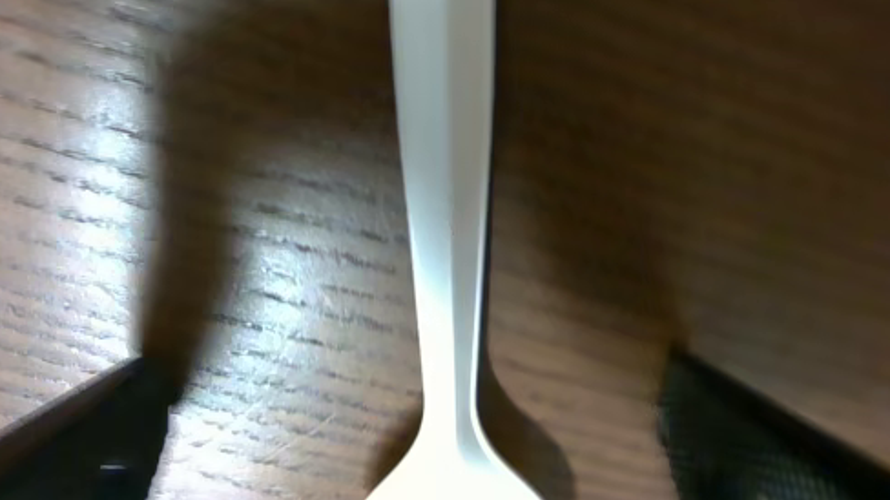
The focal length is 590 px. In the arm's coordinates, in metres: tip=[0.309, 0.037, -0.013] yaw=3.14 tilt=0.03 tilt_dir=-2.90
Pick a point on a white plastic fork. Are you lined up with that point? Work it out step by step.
White plastic fork: pixel (453, 480)
Where the gripper would land: (399, 392)
Offset right in the image ≈ 0.008 m
Offset up in the image ≈ -0.015 m
Image right, in the arm's axes = (cos(yaw), sin(yaw)) = (cos(3.14), sin(3.14)) = (-1.000, 0.002)
Image up, in the arm's axes = (-sin(yaw), cos(yaw)) = (-0.002, -1.000)
Move = offset right * image right + offset up * image up = 0.008 * (-1.000, 0.002) + (-0.015) * (-0.002, -1.000) = (-0.008, 0.015) m
Goal = tip + move = (0.309, 0.037) + (-0.008, 0.015) = (0.301, 0.052) m
Length of the move = sqrt((-0.008)^2 + 0.015^2) = 0.017 m
Lined up (within 0.02 m)? 0.017 < 0.02, so yes
